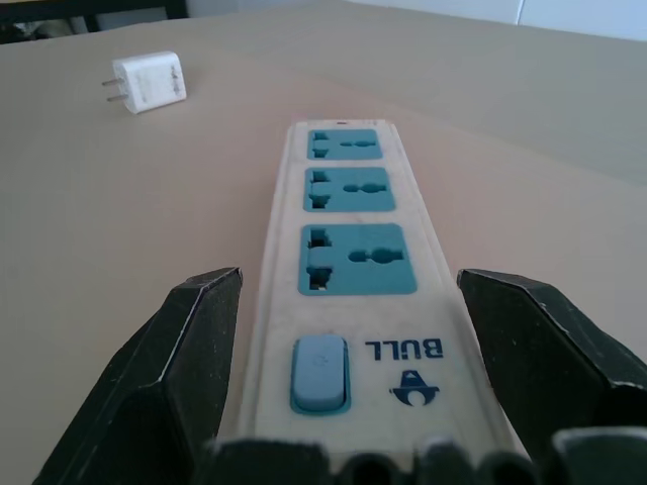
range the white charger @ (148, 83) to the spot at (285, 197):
238 mm
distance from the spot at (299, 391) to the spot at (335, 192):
80 mm
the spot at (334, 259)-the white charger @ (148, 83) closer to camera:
the spot at (334, 259)
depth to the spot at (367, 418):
79 mm
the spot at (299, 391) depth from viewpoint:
80 mm
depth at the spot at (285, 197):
143 mm
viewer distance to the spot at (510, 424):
79 mm
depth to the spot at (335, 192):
143 mm
